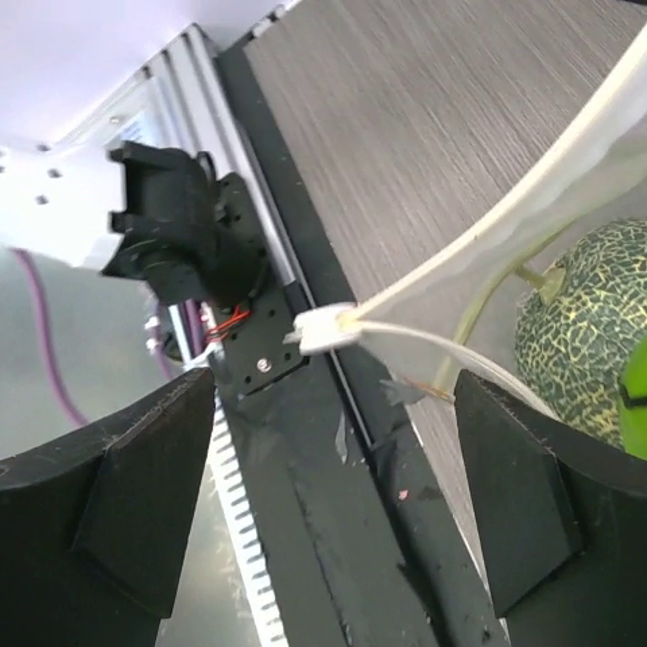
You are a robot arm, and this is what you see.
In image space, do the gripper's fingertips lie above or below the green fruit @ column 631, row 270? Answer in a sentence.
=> The gripper's fingertips appear below the green fruit @ column 631, row 270 in the frame.
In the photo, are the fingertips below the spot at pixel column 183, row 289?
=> Yes.
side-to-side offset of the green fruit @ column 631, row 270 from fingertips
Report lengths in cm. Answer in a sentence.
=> The left-right offset of the green fruit @ column 631, row 270 with respect to the end effector is 12.0 cm right.
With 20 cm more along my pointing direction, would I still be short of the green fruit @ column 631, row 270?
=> No.
